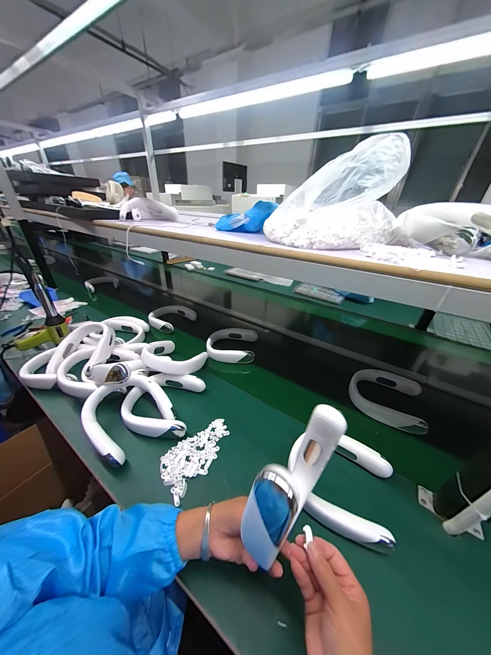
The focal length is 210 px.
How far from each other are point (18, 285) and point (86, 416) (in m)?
1.038

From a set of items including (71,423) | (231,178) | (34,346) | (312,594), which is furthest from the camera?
(231,178)

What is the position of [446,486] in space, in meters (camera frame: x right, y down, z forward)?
(0.441, 0.347, 0.457)

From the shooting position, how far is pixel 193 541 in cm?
31.0

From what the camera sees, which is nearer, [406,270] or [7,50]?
[406,270]

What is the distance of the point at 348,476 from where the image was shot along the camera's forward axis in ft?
1.598

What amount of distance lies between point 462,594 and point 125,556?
1.821 feet

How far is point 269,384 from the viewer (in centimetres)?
70.1

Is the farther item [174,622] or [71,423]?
[71,423]

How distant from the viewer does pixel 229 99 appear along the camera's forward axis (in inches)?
48.00

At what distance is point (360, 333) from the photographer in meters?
1.742

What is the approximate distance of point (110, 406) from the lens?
0.592m

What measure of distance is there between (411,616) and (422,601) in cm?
3.1

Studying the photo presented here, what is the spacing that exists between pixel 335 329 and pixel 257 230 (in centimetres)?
135.7

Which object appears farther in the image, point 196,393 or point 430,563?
point 196,393

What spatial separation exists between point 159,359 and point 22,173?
3.272 feet

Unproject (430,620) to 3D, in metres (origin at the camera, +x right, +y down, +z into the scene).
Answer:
(0.299, 0.474, 0.338)

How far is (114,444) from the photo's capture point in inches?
18.24

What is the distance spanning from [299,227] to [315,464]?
18.36 inches

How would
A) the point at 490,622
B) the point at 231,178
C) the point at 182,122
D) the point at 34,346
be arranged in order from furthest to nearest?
the point at 231,178 > the point at 182,122 > the point at 34,346 > the point at 490,622

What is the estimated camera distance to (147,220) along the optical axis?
84.3cm

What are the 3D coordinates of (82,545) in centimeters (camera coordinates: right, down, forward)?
(-22.4, 29.8, 28.6)

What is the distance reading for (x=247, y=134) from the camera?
144.0cm
